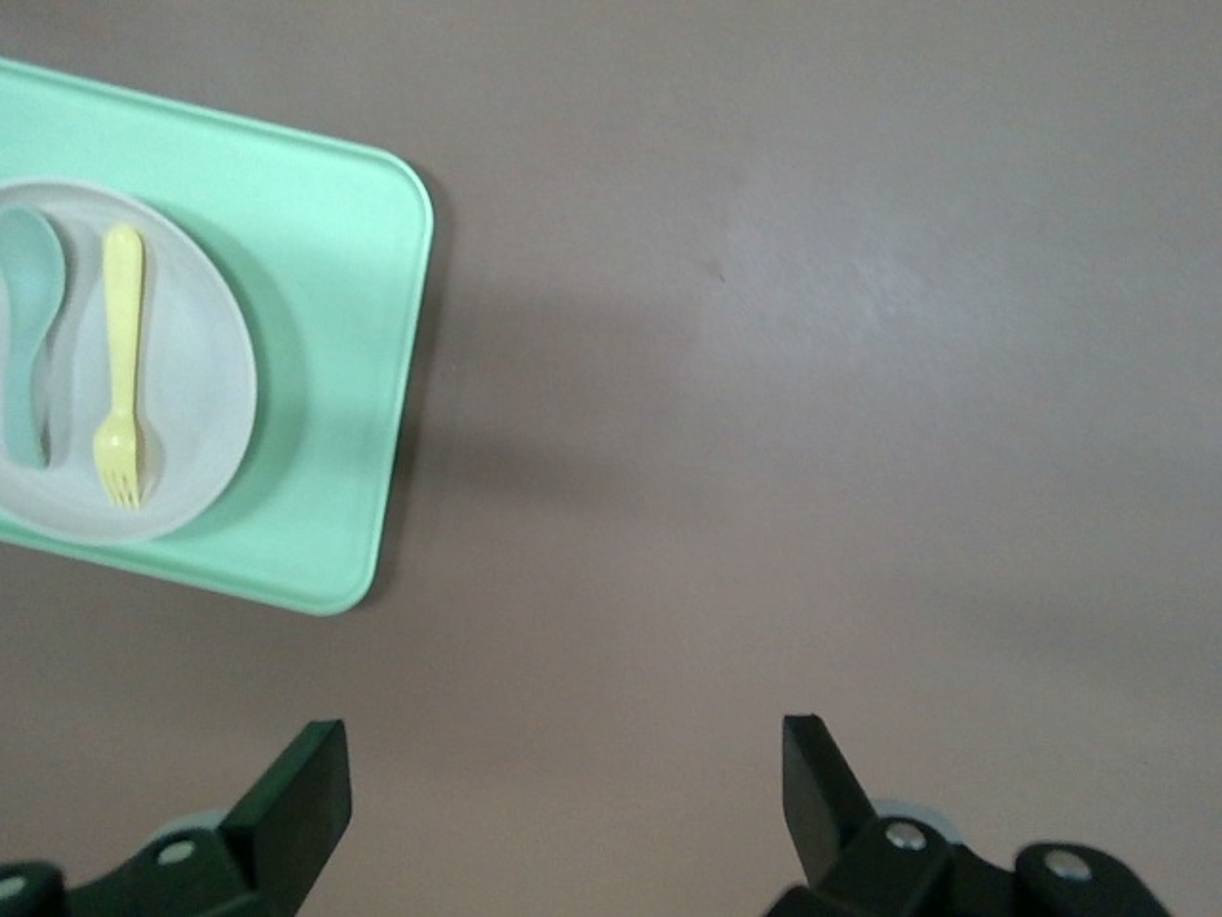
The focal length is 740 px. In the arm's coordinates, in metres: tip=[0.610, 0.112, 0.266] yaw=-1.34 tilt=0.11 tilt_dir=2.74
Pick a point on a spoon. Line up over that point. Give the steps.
Spoon: pixel (31, 253)
Where the gripper would land: (622, 470)
Error right in the picture ≈ -0.324 m
Error up in the picture ≈ 0.124 m
Picture right, in the arm's axes = (cos(yaw), sin(yaw)) = (cos(-1.34), sin(-1.34)) = (0.229, -0.973)
Picture up, in the arm's axes = (-sin(yaw), cos(yaw)) = (0.973, 0.229)
Move = error right × picture right + error up × picture up = -0.324 × (0.229, -0.973) + 0.124 × (0.973, 0.229) = (0.046, 0.344) m
New position = tip + move = (0.610, 0.112) + (0.046, 0.344) = (0.656, 0.456) m
Length of the move = √(0.046² + 0.344²) = 0.347 m
Lined up before moving (within 0.02 m)? 0.347 ≥ 0.02, so no
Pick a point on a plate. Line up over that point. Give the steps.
Plate: pixel (197, 390)
Where the gripper would land: (622, 470)
Error right in the picture ≈ -0.244 m
Error up in the picture ≈ 0.048 m
Picture right, in the arm's axes = (cos(yaw), sin(yaw)) = (cos(-1.34), sin(-1.34)) = (0.229, -0.973)
Picture up, in the arm's axes = (-sin(yaw), cos(yaw)) = (0.973, 0.229)
Move = error right × picture right + error up × picture up = -0.244 × (0.229, -0.973) + 0.048 × (0.973, 0.229) = (-0.009, 0.248) m
New position = tip + move = (0.610, 0.112) + (-0.009, 0.248) = (0.601, 0.360) m
Length of the move = √((-0.009)² + 0.248²) = 0.248 m
Lined up before moving (within 0.02 m)? 0.248 ≥ 0.02, so no
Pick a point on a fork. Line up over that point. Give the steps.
Fork: pixel (117, 440)
Where the gripper would land: (622, 470)
Error right in the picture ≈ -0.289 m
Error up in the picture ≈ 0.021 m
Picture right, in the arm's axes = (cos(yaw), sin(yaw)) = (cos(-1.34), sin(-1.34)) = (0.229, -0.973)
Picture up, in the arm's axes = (-sin(yaw), cos(yaw)) = (0.973, 0.229)
Move = error right × picture right + error up × picture up = -0.289 × (0.229, -0.973) + 0.021 × (0.973, 0.229) = (-0.046, 0.286) m
New position = tip + move = (0.610, 0.112) + (-0.046, 0.286) = (0.564, 0.398) m
Length of the move = √((-0.046)² + 0.286²) = 0.290 m
Lined up before moving (within 0.02 m)? 0.290 ≥ 0.02, so no
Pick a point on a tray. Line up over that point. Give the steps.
Tray: pixel (316, 224)
Where the gripper would land: (622, 470)
Error right in the picture ≈ -0.166 m
Error up in the picture ≈ 0.138 m
Picture right, in the arm's axes = (cos(yaw), sin(yaw)) = (cos(-1.34), sin(-1.34)) = (0.229, -0.973)
Picture up, in the arm's axes = (-sin(yaw), cos(yaw)) = (0.973, 0.229)
Move = error right × picture right + error up × picture up = -0.166 × (0.229, -0.973) + 0.138 × (0.973, 0.229) = (0.096, 0.193) m
New position = tip + move = (0.610, 0.112) + (0.096, 0.193) = (0.706, 0.305) m
Length of the move = √(0.096² + 0.193²) = 0.216 m
Lined up before moving (within 0.02 m)? 0.216 ≥ 0.02, so no
